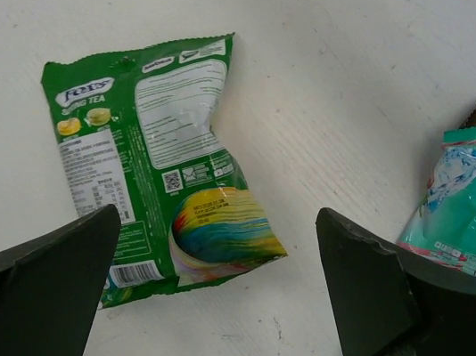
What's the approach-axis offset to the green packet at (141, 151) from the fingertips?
61 mm
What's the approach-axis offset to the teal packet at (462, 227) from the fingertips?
23 mm
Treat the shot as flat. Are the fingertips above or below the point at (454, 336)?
above
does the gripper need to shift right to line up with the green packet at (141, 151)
no
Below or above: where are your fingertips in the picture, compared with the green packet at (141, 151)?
below
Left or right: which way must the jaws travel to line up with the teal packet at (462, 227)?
right
